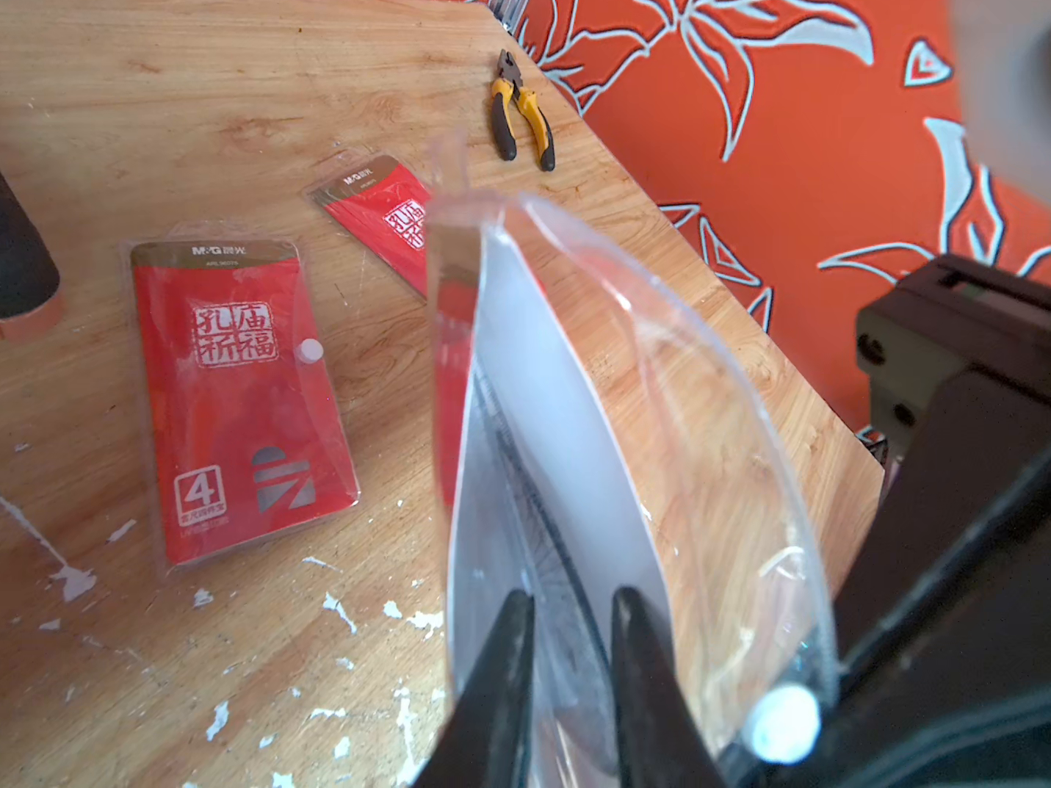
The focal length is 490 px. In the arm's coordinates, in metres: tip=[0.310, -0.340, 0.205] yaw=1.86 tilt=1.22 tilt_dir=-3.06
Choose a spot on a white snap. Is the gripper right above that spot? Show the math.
White snap: pixel (783, 723)
Where the gripper would land: (367, 704)
Gap right in the image: about 0.024 m
Gap up in the image: about -0.017 m
Image right, in the arm's axes = (cos(yaw), sin(yaw)) = (cos(1.86), sin(1.86)) = (-0.285, 0.958)
Image up, in the arm's axes = (-sin(yaw), cos(yaw)) = (-0.958, -0.285)
Move = gap right * image right + gap up * image up = 0.024 * (-0.285, 0.958) + (-0.017) * (-0.958, -0.285) = (0.009, 0.028) m
New position = tip + move = (0.310, -0.340) + (0.009, 0.028) = (0.319, -0.312) m
Distance to move = sqrt(0.009^2 + 0.028^2) = 0.029 m
Lined up (within 0.02 m)? 0.029 >= 0.02, so no
